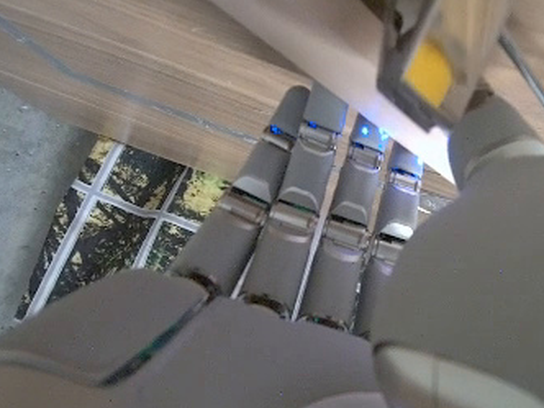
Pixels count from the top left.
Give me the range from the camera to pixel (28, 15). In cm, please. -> ~27.2cm
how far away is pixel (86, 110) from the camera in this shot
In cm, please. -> ~49.9cm
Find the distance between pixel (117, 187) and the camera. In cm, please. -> ~62.9cm
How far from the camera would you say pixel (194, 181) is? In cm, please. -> ~60.7cm
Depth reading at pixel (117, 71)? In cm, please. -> ~30.5cm
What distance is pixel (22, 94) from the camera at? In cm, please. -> ~56.7cm
